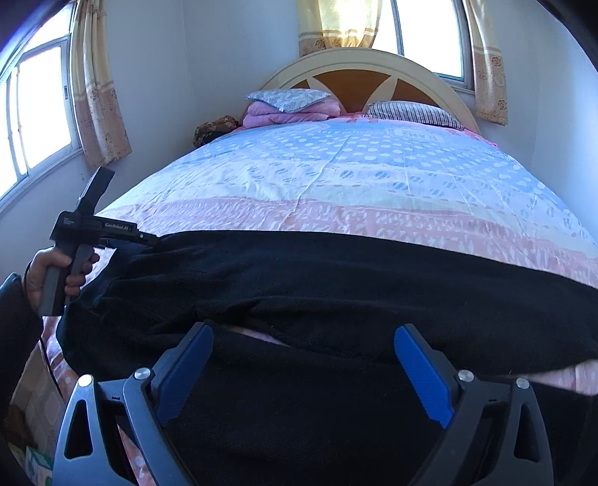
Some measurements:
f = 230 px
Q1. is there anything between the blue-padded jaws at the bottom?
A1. no, the jaws are open and aren't gripping anything.

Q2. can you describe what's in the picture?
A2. a pair of black pants is laid out across a bed with a patterned cover and a wooden headboard, while a hand on the left holds a dark handheld device and two blue-padded gripper jaws show at the bottom.

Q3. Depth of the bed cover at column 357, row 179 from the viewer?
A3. The distance between the camera and the bed cover at column 357, row 179 comes out to 17 inches.

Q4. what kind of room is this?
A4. a bedroom

